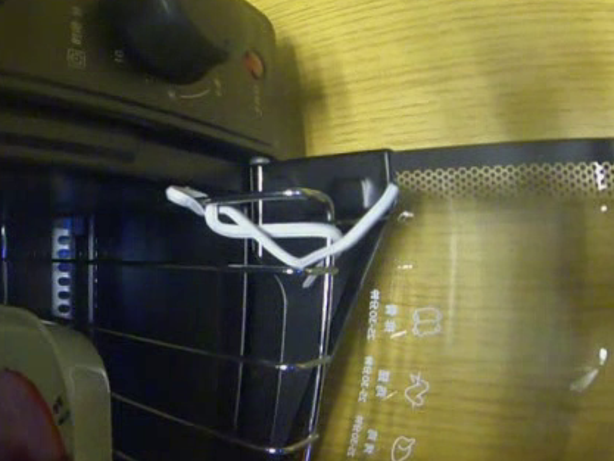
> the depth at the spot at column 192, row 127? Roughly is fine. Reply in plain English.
Looks like 0.11 meters.
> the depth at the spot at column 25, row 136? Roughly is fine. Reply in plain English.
Looks like 0.08 meters.
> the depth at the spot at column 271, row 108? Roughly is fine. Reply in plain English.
Looks like 0.15 meters.
